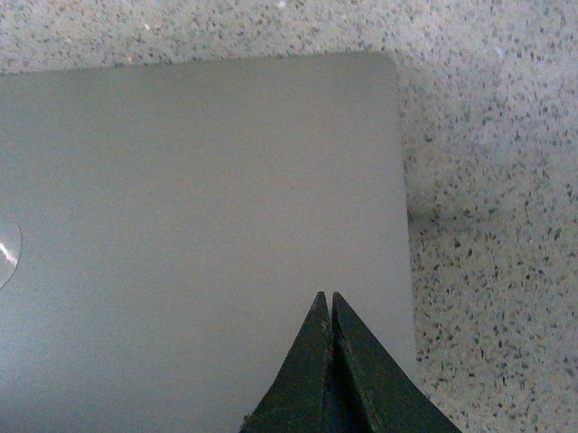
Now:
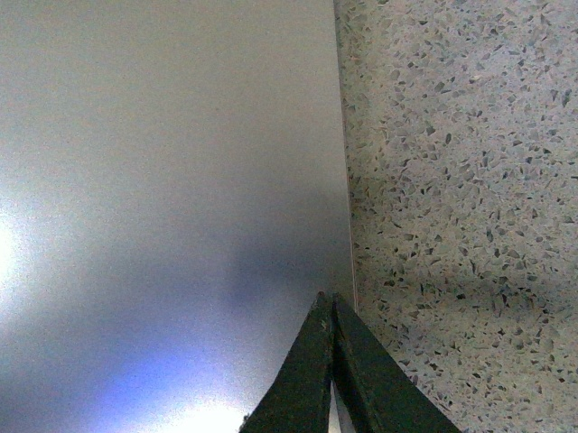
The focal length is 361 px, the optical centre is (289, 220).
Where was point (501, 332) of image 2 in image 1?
[500, 407]
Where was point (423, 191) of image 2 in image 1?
[448, 292]
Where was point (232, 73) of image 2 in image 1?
[311, 187]
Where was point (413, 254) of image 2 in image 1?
[436, 340]
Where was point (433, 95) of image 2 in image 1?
[460, 218]
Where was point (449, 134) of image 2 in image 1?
[470, 250]
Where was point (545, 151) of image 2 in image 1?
[540, 272]
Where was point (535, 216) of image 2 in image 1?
[530, 320]
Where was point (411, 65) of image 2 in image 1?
[446, 193]
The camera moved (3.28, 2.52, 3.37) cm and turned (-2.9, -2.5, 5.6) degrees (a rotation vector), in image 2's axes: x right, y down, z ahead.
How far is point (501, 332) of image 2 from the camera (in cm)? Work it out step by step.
Match in image 1: (500, 407)
Lens distortion: small
Corrected for the turn = (500, 407) rotated by (2.9, 2.5, -5.6) degrees = (533, 367)
Shift in y = 367 - 332 = 35 px
Pixels from centre = 367 - 220 = 147 px
Depth = (focal length * move down - pixels from centre * move ahead) / shift = (361 * 2.52 - 147 * 3.37) / 35 = (909.72 - 495.39) / 35 = 414.33 / 35 = 11.8 cm
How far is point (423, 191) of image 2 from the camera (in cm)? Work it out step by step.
Match in image 1: (448, 292)
Lens distortion: small
Corrected for the turn = (448, 292) rotated by (2.9, 2.5, -5.6) degrees = (471, 258)
Shift in y = 258 - 191 = 67 px
Pixels from centre = 258 - 220 = 38 px
Depth = (focal length * move down - pixels from centre * move ahead) / shift = (361 * 2.52 - 38 * 3.37) / 67 = (909.72 - 128.06) / 67 = 781.66 / 67 = 11.7 cm
